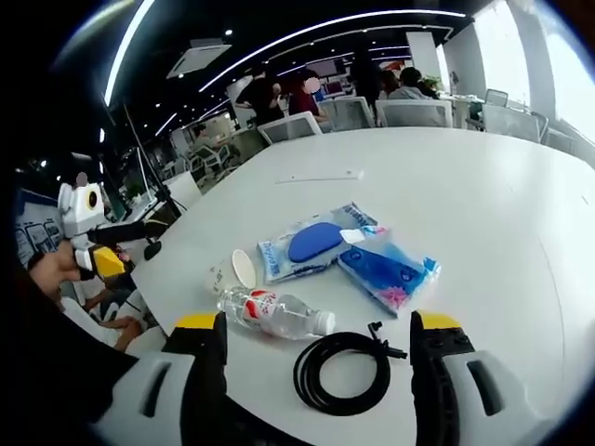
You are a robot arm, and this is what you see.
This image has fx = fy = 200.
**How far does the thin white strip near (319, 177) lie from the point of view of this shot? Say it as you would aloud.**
twenty-five inches

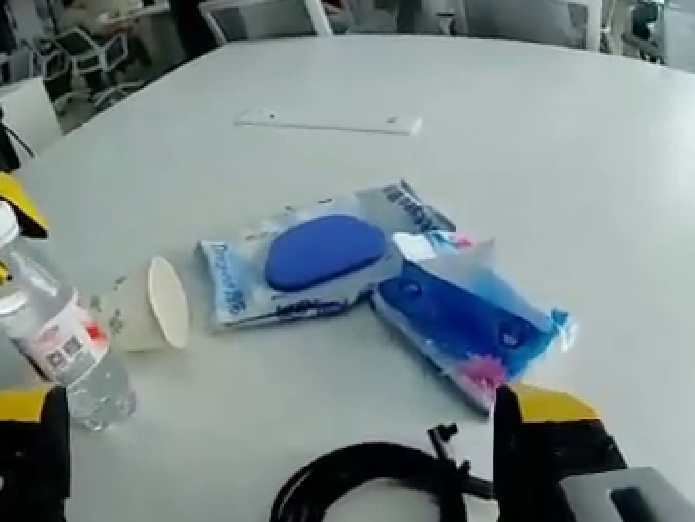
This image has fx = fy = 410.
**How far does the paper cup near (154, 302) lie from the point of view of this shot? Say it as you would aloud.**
eleven inches

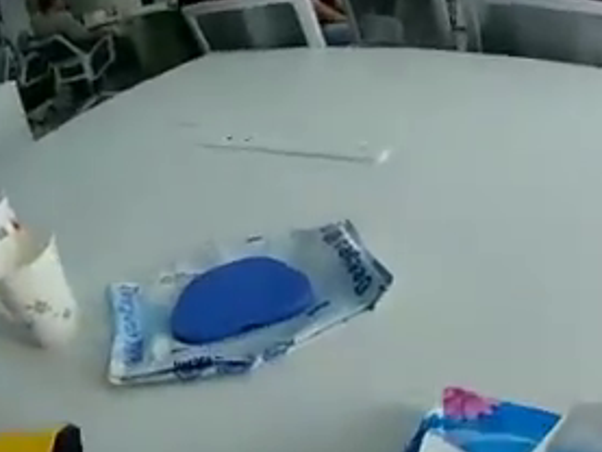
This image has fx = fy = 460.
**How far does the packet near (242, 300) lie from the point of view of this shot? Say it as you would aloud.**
fourteen inches

